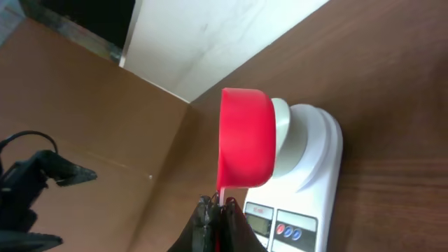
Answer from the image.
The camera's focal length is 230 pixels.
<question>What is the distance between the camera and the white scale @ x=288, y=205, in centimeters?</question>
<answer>29.8 centimeters</answer>
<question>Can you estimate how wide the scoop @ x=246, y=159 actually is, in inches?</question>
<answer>1.1 inches</answer>
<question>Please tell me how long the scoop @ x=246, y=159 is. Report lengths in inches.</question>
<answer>2.0 inches</answer>
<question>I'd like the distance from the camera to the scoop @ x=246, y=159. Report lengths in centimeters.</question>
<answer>10.5 centimeters</answer>
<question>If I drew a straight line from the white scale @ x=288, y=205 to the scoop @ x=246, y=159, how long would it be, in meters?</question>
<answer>0.226 meters</answer>
